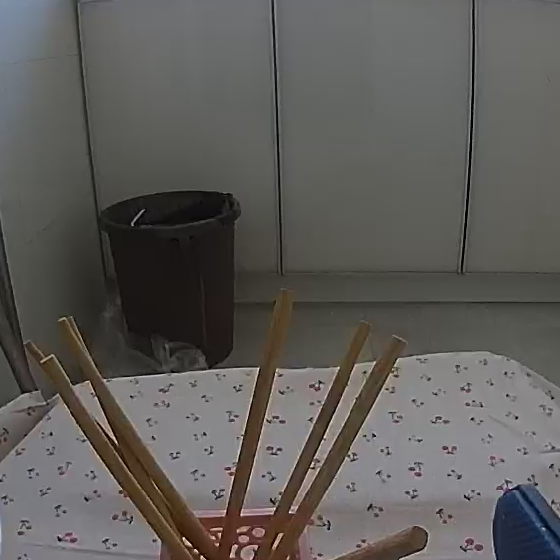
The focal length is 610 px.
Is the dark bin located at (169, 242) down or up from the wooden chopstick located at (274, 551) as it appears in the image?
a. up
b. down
a
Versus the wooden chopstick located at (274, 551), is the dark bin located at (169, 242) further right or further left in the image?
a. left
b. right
a
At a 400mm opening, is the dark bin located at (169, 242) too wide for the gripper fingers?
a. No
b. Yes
a
